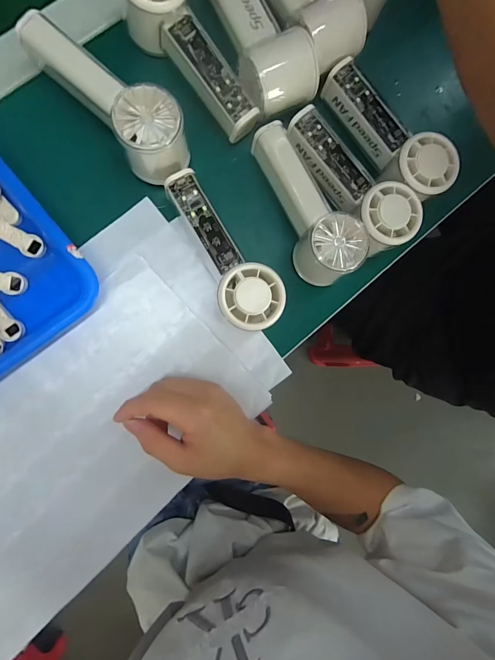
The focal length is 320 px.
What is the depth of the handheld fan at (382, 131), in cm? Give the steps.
Endpoints: (323, 84), (449, 189)
Actual size ≈ 15.9 cm
Size in pixels = √((449 − 323)² + (189 − 84)²) = 164 px
Distance = focal length × actual size ÷ size in pixels = 320 × 15.9 ÷ 164 = 31.0 cm
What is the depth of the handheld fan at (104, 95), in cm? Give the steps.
Endpoints: (32, 9), (178, 171)
Actual size ≈ 18.8 cm
Size in pixels = √((178 − 32)² + (171 − 9)²) = 218 px
Distance = focal length × actual size ÷ size in pixels = 320 × 18.8 ÷ 218 = 27.6 cm
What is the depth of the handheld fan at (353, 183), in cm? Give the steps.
Endpoints: (308, 105), (405, 243)
Actual size ≈ 16.4 cm
Size in pixels = √((405 − 308)² + (243 − 105)²) = 169 px
Distance = focal length × actual size ÷ size in pixels = 320 × 16.4 ÷ 169 = 31.1 cm
